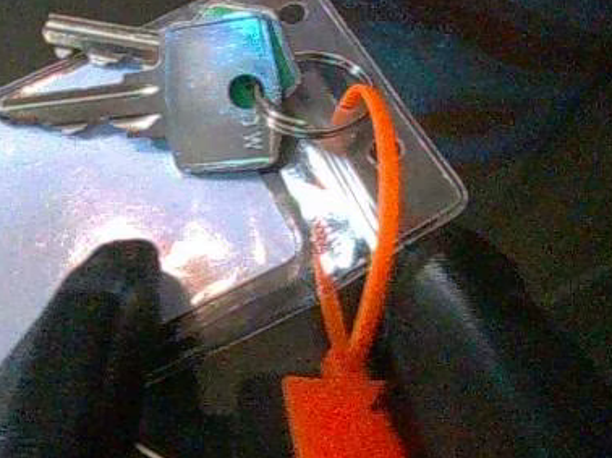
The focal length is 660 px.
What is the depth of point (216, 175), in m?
0.117
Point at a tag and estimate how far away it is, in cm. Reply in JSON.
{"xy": [348, 445], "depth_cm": 8.4}
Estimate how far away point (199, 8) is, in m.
0.119
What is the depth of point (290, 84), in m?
0.115
